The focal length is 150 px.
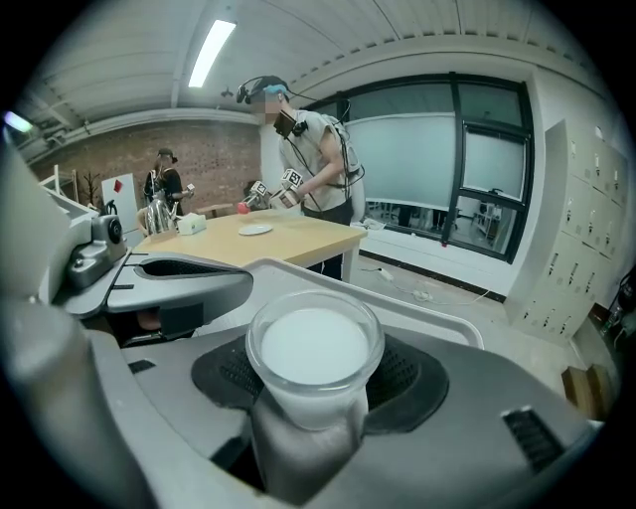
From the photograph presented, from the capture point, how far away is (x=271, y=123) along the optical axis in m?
2.547

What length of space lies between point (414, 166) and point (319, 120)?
160.6 cm

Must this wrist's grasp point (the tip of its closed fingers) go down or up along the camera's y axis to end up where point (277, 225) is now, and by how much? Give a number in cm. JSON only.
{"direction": "up", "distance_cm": 18.5}

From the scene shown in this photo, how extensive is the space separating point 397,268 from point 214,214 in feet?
10.246

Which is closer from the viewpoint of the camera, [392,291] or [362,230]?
[362,230]

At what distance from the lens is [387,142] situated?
170.2cm

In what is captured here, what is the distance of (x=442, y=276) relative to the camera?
4.727 ft

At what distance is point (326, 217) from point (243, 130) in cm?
339.2

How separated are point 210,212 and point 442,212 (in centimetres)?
393.0

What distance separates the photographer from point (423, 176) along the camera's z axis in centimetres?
155.9

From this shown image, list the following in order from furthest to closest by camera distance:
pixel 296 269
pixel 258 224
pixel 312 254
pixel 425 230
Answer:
pixel 425 230
pixel 258 224
pixel 312 254
pixel 296 269

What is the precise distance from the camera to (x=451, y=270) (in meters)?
1.363

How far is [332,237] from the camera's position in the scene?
0.576m

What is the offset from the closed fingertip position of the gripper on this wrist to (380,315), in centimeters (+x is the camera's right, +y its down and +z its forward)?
(8.9, 3.4, 8.0)

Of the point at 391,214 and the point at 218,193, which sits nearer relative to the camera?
the point at 391,214

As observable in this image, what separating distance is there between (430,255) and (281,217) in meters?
1.642

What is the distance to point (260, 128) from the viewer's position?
2.808 m

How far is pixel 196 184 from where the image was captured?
2327 millimetres

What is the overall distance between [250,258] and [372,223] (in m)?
2.016

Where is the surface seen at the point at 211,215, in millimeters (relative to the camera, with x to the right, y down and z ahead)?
(-2210, -736, 2657)

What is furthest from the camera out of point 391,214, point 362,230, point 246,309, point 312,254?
point 391,214

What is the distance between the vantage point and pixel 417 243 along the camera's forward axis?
1.660 meters

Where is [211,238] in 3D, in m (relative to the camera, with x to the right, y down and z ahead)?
(-0.472, -0.057, 0.575)

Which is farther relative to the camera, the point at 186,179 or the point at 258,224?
the point at 186,179

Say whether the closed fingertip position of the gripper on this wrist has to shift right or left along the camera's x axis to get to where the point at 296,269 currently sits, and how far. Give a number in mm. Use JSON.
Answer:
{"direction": "left", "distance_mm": 36}

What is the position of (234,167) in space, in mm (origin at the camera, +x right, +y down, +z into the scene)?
(-1853, -1824, 2779)

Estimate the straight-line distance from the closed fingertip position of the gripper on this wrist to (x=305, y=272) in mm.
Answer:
165
